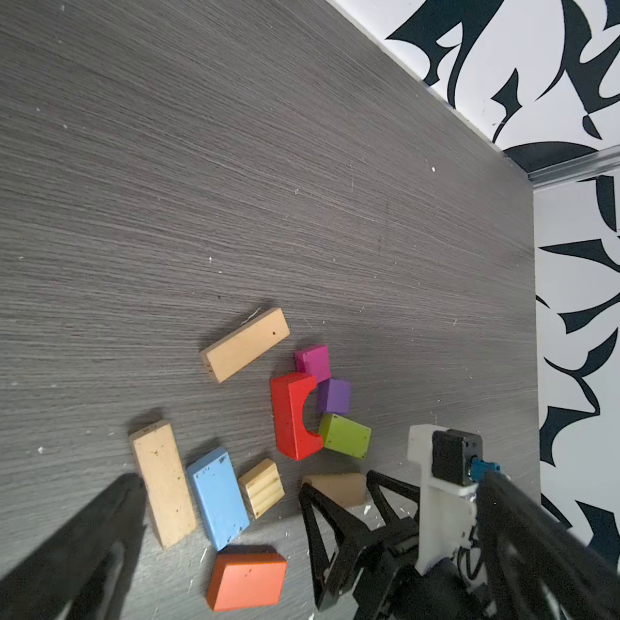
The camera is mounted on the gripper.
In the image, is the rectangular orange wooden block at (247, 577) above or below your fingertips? Below
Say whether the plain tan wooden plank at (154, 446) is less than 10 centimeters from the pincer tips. Nope
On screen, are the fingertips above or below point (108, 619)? Above
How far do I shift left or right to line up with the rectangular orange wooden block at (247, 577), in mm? Left by 44 millimeters
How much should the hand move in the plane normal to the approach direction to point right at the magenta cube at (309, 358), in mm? Right by 6 millimeters and down by 104 millimeters
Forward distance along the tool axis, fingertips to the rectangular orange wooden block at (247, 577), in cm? About 9 centimeters
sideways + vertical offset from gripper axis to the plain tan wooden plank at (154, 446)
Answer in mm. Left by 101 millimeters and down by 102 millimeters
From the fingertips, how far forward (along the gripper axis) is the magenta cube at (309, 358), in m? About 0.20 meters
